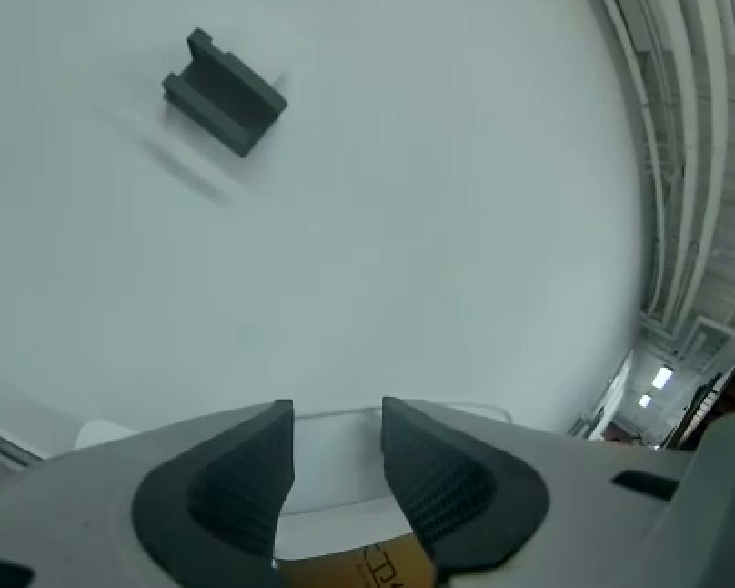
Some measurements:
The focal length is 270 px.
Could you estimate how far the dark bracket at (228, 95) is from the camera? Approximately 31.0 centimeters.
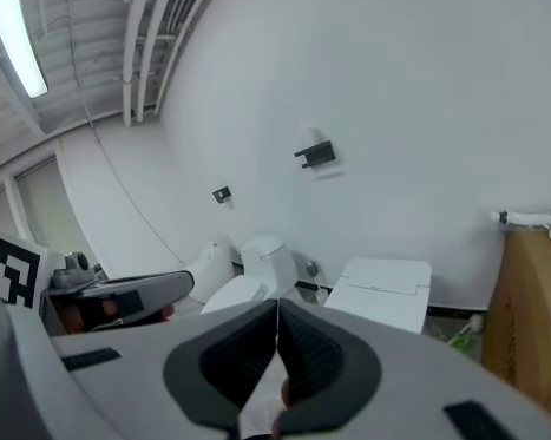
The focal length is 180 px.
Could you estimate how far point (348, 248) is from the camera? Approximately 96.8 centimeters.
